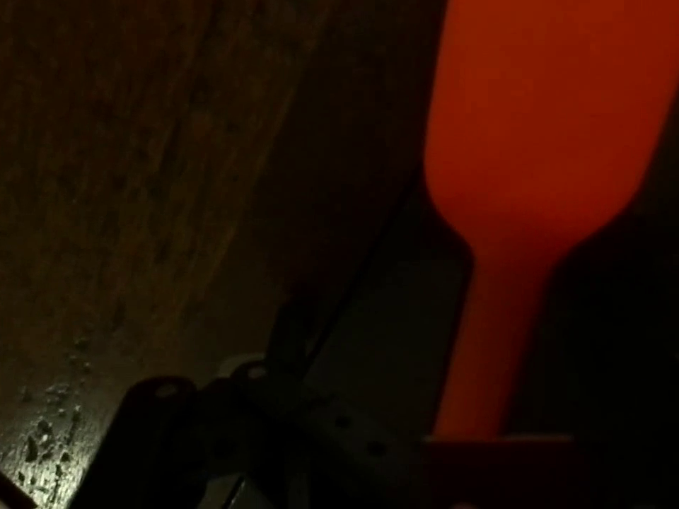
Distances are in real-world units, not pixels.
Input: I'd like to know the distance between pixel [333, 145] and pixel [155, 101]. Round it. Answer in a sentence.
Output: distance from pixel [333, 145] to pixel [155, 101] is roughly 5 centimetres
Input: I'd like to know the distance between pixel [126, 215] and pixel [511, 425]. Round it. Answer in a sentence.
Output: distance from pixel [126, 215] to pixel [511, 425] is roughly 14 centimetres
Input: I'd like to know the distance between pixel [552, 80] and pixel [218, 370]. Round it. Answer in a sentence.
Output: distance from pixel [552, 80] to pixel [218, 370] is roughly 14 centimetres
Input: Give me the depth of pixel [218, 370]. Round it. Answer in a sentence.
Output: The camera's distance to pixel [218, 370] comes out to 18 centimetres.
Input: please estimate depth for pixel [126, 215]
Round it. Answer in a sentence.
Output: Pixel [126, 215] appears at a camera distance of 16 centimetres.
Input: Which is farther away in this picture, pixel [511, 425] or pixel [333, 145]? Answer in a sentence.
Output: Ranking pixel [511, 425] and pixel [333, 145] by depth, the farther comes out as pixel [511, 425].
